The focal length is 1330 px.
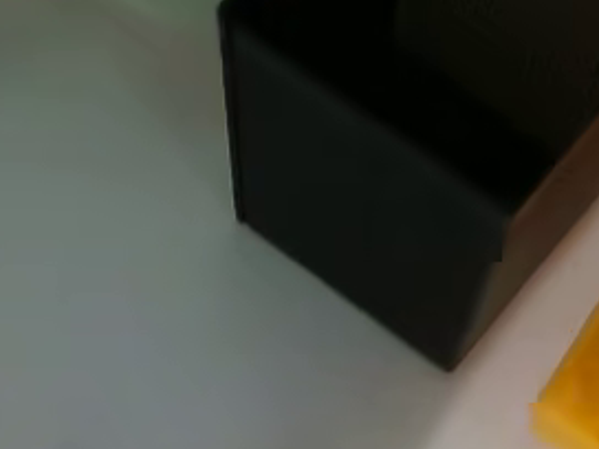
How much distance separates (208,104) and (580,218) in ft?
0.345

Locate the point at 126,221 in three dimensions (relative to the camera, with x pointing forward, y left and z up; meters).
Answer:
(0.355, 0.046, 0.001)

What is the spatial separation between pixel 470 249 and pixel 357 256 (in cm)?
5.1

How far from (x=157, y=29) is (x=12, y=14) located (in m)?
0.042

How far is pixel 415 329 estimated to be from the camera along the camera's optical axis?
0.327m

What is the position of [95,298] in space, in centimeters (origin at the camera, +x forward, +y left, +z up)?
(34.5, 5.3, -1.9)

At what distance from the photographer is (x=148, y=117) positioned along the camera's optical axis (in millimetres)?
368

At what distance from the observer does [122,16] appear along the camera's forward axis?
1.252ft

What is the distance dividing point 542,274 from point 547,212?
75mm

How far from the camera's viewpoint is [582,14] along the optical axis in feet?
0.974

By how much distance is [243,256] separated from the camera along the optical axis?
1.152 ft

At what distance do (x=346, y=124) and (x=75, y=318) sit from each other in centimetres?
11.7

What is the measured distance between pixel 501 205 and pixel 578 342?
3.8 cm

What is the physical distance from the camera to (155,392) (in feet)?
1.098

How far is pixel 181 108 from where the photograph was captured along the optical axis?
36.9 centimetres

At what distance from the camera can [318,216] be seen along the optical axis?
308mm

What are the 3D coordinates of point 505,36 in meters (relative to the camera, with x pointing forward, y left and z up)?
(0.323, -0.049, 0.045)

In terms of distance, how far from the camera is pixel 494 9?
318mm
